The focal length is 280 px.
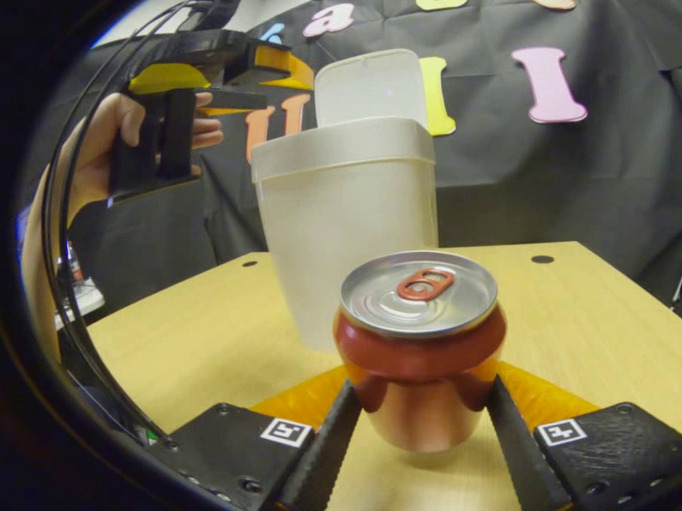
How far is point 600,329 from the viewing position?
219 millimetres

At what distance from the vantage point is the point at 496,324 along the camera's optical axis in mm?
76

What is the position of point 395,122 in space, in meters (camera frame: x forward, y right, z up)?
(0.232, 0.044, 0.146)

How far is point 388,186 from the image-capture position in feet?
0.84

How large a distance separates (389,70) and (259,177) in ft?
0.96

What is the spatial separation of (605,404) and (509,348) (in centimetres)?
14.9

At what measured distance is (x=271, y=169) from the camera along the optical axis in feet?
0.96

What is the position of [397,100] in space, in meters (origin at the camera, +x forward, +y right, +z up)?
(0.371, 0.072, 0.283)

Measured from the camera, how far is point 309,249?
1.003 ft

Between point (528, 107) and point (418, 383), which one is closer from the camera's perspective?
point (418, 383)

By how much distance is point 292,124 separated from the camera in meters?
0.91

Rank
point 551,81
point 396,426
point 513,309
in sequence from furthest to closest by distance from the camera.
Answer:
point 551,81 → point 513,309 → point 396,426

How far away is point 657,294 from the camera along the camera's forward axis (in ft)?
1.31

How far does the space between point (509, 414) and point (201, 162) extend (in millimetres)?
1413

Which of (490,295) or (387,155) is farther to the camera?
(387,155)

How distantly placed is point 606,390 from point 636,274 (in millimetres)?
679

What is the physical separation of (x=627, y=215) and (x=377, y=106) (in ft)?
2.39

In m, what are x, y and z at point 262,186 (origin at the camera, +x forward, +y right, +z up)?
(0.308, -0.098, 0.089)

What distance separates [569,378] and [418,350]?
0.25 meters

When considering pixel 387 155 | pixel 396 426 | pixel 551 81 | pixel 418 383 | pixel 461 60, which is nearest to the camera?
pixel 418 383

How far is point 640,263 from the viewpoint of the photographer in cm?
42.5

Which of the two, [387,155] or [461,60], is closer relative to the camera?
[387,155]

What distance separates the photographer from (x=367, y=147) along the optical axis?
244 millimetres
